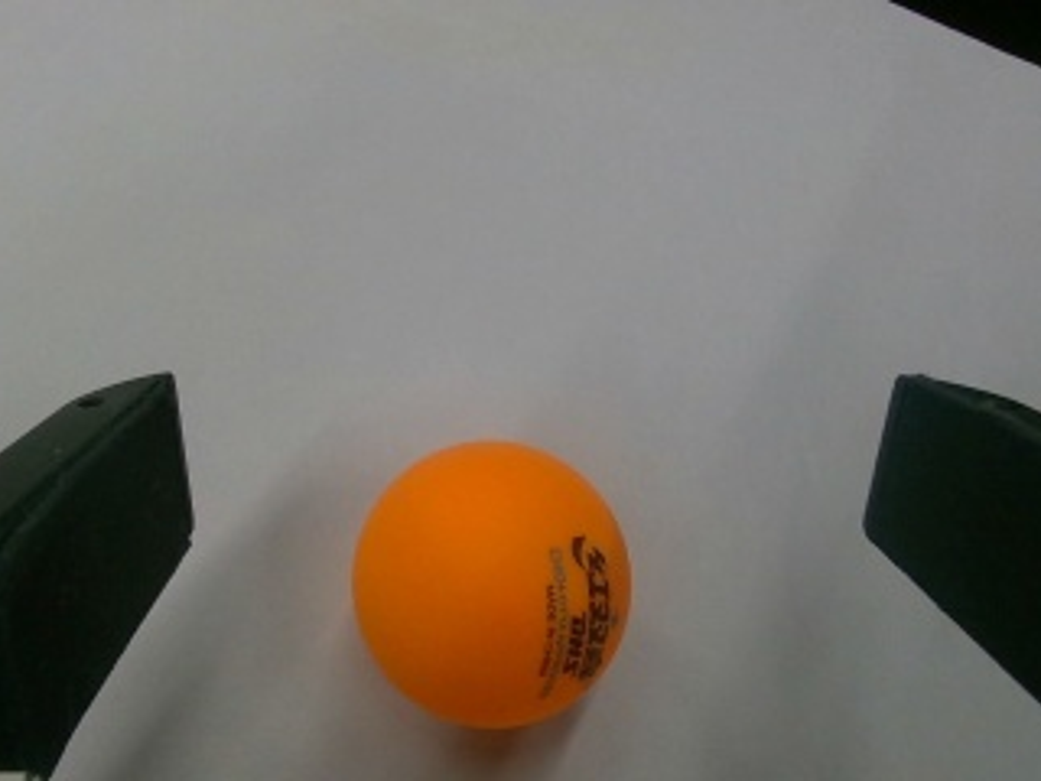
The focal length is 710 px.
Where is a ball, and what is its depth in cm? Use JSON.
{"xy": [496, 584], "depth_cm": 8.6}
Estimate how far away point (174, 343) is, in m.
0.138
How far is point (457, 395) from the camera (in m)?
0.142
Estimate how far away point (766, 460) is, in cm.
14.5
